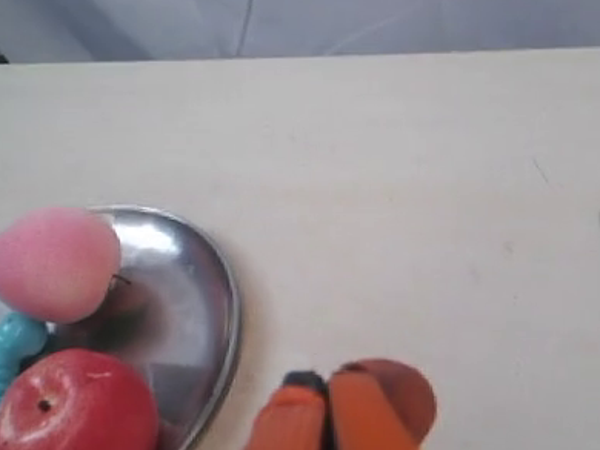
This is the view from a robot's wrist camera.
[request] What's the camera depth reading for the spot at pixel (73, 43)? Round it.
[reply] 40 inches.
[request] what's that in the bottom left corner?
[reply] it's a round red fruit that looks like an apple.
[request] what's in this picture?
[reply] a shiny metal plate holding a pink fruit, a red fruit and something light blue sits on a pale tabletop, with orange and black gripper fingers at the bottom.
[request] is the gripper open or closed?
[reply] it looks closed, or nearly so, with its fingers right next to each other.
[request] What depth would a depth sensor at the camera report for the apple at (76, 427)? Round it.
[reply] 15 inches.
[request] Looking at this photo, would you say the spot at pixel (537, 301) is nearer to the camera than the spot at pixel (293, 117)? Reply YES or NO.
[reply] YES.
[request] Estimate the distance between the camera and the spot at pixel (399, 255). Round it.
[reply] 19 inches.
